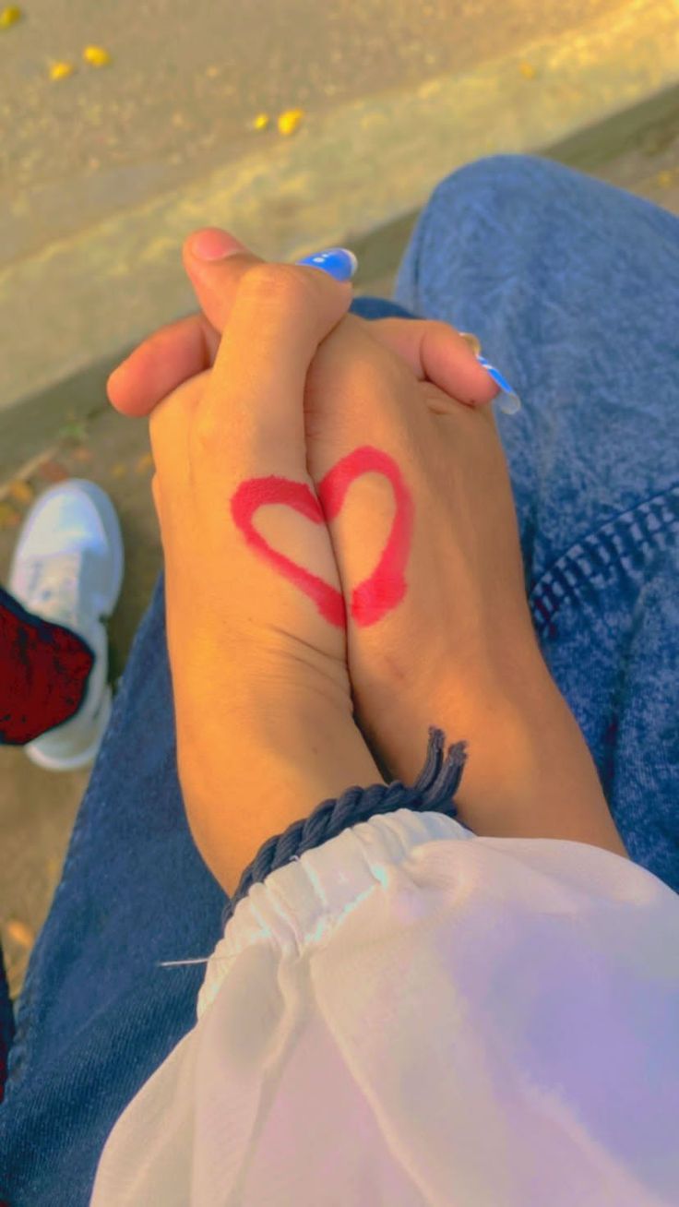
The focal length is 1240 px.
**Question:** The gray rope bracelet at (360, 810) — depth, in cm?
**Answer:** Approximately 36.8 cm

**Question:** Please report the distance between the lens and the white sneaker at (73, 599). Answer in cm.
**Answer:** Approximately 83.3 cm

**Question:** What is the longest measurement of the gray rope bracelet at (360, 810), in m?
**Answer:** Approximately 0.087 m

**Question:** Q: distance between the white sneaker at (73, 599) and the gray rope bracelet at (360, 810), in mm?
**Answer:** Approximately 505 mm

